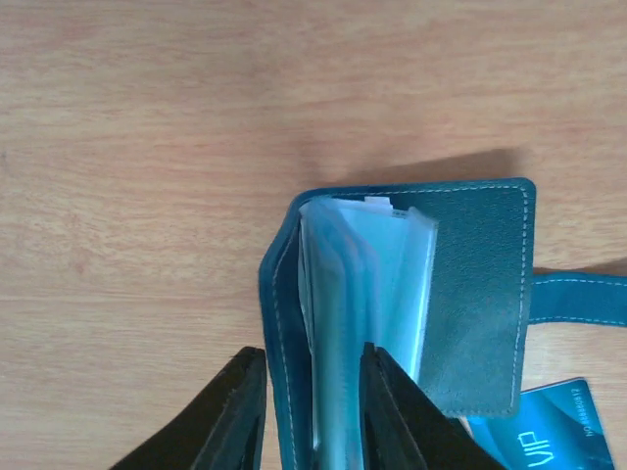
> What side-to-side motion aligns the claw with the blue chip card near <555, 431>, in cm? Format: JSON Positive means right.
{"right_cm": 11.1}
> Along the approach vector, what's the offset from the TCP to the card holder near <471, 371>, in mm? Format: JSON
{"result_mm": 43}
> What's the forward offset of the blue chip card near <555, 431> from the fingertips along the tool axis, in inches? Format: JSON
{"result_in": 1.9}
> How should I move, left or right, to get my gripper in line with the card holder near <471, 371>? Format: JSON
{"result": "right"}
